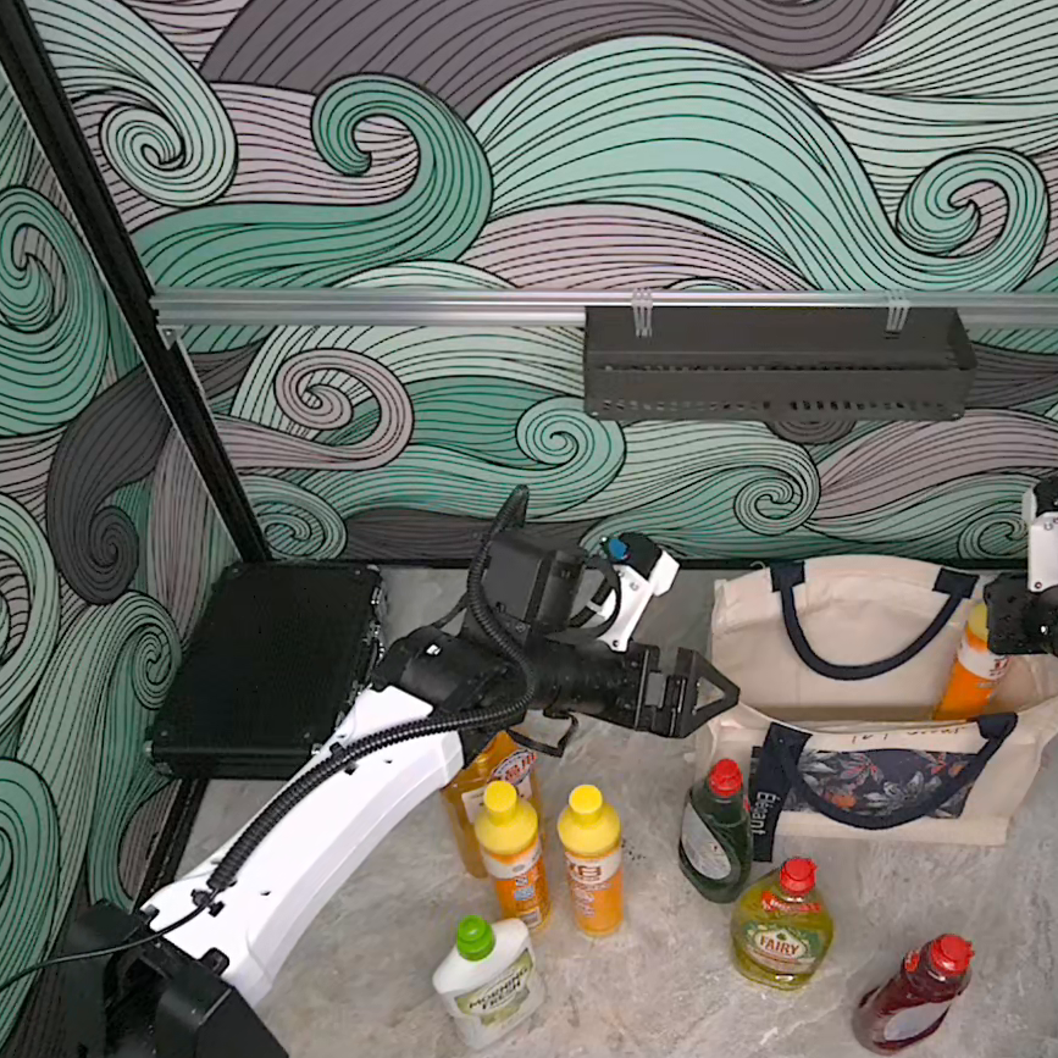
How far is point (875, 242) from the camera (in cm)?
93.3
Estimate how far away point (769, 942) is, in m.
0.805
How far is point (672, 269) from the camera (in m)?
0.953
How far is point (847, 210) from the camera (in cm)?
90.7
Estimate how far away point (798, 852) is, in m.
0.959
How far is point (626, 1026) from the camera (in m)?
0.843
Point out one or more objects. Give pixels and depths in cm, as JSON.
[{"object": "white bottle green cap", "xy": [491, 986], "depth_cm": 74.7}]
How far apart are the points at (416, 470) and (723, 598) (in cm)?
50.3
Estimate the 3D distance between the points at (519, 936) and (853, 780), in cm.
36.4
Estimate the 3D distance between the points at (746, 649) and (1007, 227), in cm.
51.5
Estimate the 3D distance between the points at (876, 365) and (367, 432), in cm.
62.4
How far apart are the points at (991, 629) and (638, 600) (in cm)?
30.4
